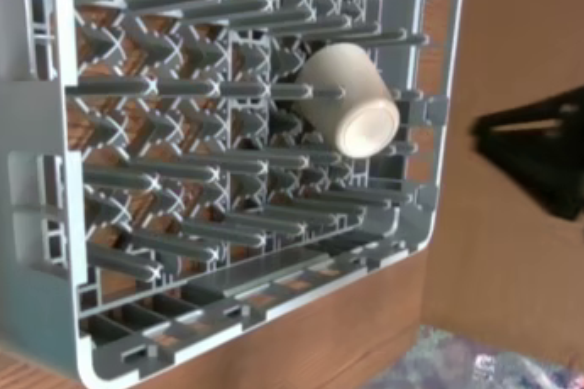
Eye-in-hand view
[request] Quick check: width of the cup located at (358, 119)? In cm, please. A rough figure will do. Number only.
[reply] 7
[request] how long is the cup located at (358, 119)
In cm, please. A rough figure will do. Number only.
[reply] 10
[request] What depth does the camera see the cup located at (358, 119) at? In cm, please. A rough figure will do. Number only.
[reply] 45
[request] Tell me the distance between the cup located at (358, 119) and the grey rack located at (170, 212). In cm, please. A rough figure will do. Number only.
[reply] 17
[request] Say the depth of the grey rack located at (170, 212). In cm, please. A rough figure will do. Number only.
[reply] 43
